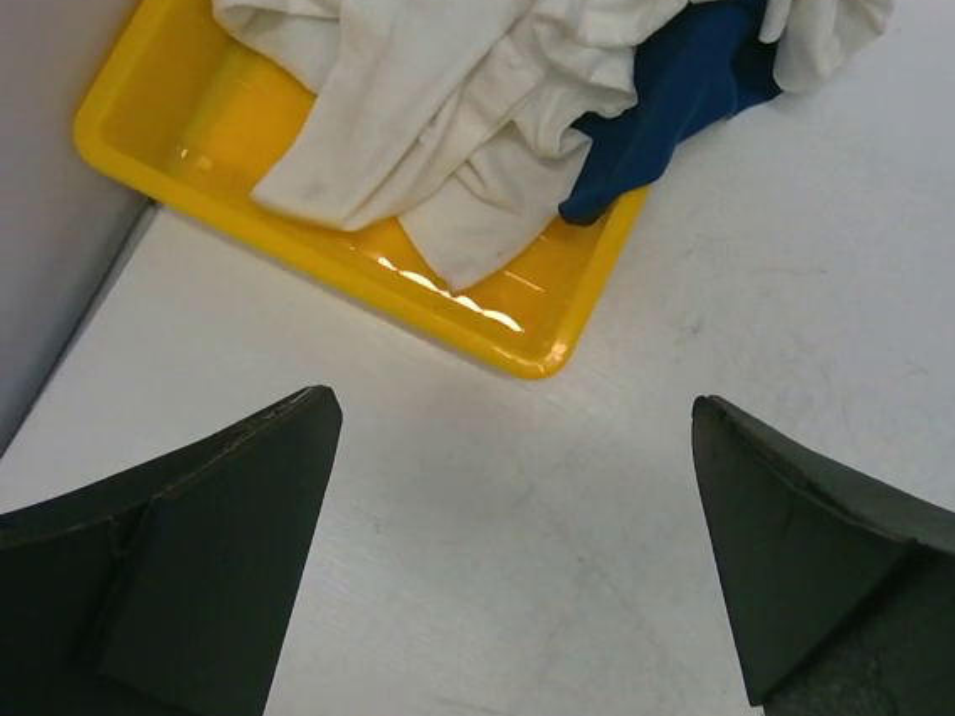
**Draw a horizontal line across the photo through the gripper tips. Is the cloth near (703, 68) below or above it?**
The cloth near (703, 68) appears above the gripper tips in the photo.

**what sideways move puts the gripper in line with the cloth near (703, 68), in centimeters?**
From here, 8.4 cm to the right.

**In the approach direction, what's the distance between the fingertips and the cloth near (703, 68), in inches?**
8.7 in forward.

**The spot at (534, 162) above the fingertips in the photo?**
Yes.

